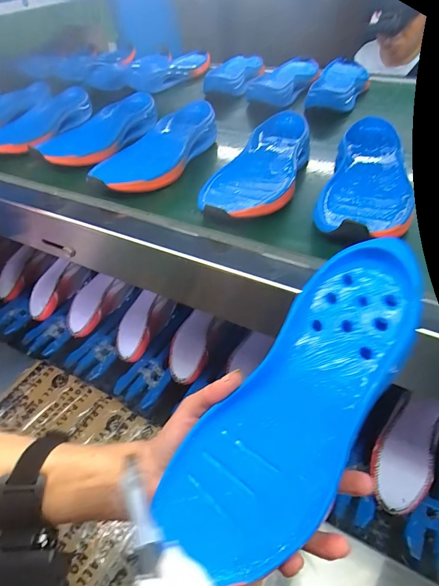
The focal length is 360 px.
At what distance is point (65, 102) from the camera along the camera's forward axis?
0.65 meters

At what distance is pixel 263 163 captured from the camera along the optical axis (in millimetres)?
472

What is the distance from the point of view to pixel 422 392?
572 millimetres

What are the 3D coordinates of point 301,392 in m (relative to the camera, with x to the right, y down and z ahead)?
(0.056, 0.068, 0.250)

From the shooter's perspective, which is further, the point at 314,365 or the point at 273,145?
the point at 273,145

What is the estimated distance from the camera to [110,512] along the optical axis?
27.6 cm

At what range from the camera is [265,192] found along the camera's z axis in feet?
1.40

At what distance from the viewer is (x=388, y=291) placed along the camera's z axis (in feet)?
0.83

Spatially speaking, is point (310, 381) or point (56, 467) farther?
point (56, 467)

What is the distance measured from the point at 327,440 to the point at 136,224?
309mm

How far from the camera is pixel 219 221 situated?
0.41 metres

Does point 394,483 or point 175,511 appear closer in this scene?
point 175,511

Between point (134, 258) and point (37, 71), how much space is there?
79.6 centimetres

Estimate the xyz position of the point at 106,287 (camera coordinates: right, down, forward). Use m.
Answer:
(-0.264, -0.013, 0.849)

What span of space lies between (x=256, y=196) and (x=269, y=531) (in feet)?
1.07

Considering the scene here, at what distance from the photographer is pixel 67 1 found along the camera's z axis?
85.5cm

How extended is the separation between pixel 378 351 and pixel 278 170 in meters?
0.29

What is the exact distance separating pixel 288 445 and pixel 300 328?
7.9cm

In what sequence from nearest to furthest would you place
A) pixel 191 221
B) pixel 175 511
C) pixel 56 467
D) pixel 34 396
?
1. pixel 175 511
2. pixel 56 467
3. pixel 191 221
4. pixel 34 396

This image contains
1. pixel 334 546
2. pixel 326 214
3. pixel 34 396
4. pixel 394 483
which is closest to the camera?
pixel 334 546

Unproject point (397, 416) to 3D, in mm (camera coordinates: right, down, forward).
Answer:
(284, 197, 582)

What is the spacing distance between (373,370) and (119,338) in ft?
2.12

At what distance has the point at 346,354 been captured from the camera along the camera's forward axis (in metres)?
0.25
